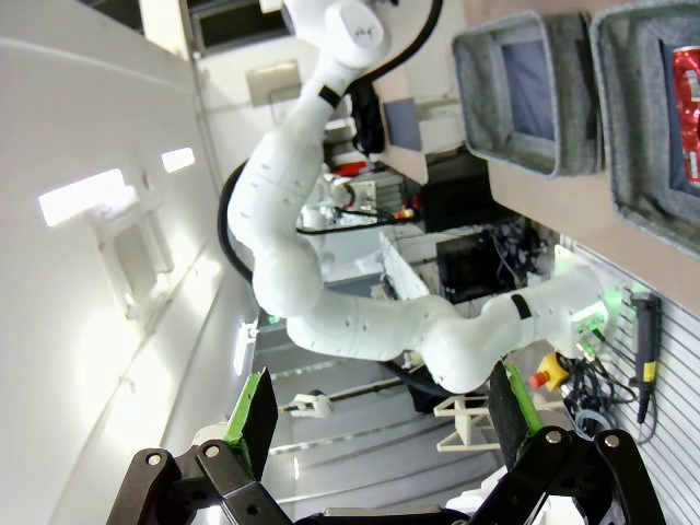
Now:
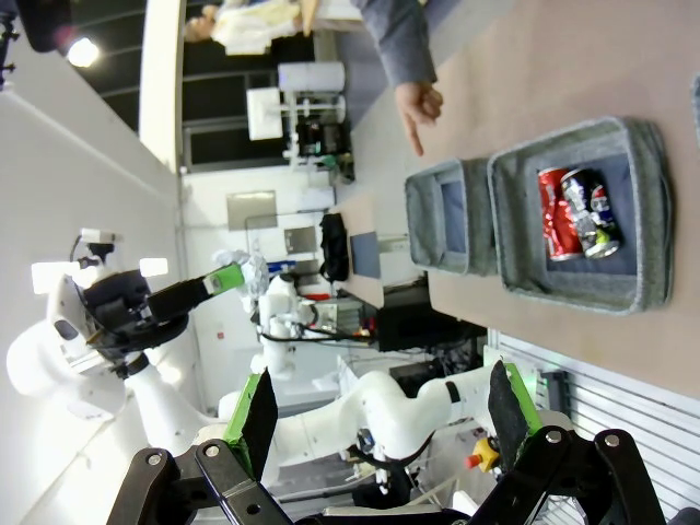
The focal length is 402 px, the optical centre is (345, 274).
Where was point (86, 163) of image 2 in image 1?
[84, 74]
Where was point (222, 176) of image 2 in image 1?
[239, 54]
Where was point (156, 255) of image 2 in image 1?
[179, 146]
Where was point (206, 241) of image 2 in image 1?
[230, 121]
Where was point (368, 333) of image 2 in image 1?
[412, 212]
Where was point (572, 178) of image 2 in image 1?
out of view
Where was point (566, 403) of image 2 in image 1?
[656, 337]
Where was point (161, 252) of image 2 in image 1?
[184, 142]
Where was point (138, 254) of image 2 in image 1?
[159, 150]
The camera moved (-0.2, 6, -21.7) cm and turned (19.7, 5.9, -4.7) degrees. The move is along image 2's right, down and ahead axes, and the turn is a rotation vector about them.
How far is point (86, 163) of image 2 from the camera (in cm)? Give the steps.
In image 1: (84, 74)
Lens distortion: too large to triangulate
Depth by eye ≈ 257.8 cm
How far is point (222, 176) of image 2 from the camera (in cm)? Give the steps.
In image 1: (239, 54)
Lens distortion: too large to triangulate
Depth by eye ≈ 603.0 cm
